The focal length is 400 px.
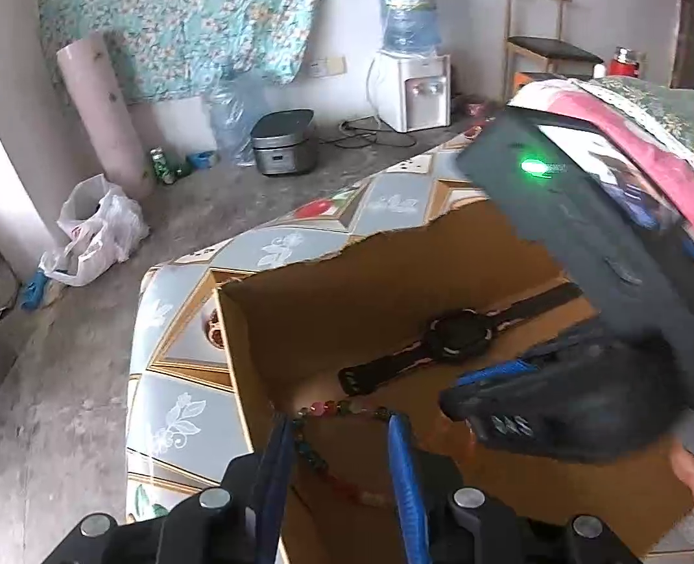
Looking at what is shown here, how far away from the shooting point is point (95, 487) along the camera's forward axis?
0.717m

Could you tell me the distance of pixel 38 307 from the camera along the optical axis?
1204mm

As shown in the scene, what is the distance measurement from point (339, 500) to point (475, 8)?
2.175 metres

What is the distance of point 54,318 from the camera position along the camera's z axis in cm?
114.1

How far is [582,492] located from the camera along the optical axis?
0.204 meters

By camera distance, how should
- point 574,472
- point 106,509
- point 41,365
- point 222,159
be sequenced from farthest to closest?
point 222,159, point 41,365, point 106,509, point 574,472

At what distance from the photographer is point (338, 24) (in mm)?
1583

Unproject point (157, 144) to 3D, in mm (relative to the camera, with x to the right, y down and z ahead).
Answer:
(-891, -681, 1691)

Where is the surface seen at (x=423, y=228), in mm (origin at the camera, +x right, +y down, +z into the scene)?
(50, -36, 260)

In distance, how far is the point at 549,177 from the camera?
0.091 meters

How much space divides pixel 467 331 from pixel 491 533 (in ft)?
0.817

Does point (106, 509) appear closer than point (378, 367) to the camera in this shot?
No

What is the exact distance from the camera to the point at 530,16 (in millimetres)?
1662

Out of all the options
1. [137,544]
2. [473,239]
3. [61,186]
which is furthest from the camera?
[61,186]

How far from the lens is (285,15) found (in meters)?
1.477

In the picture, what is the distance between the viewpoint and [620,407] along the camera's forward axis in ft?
0.235

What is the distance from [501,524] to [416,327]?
0.810 ft

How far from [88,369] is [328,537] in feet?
3.492

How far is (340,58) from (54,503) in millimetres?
2026

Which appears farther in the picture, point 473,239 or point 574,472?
point 473,239

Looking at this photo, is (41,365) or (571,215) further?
(41,365)

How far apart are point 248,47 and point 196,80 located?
27.0 cm

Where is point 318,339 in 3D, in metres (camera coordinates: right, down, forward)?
(-0.020, 0.040, 0.278)
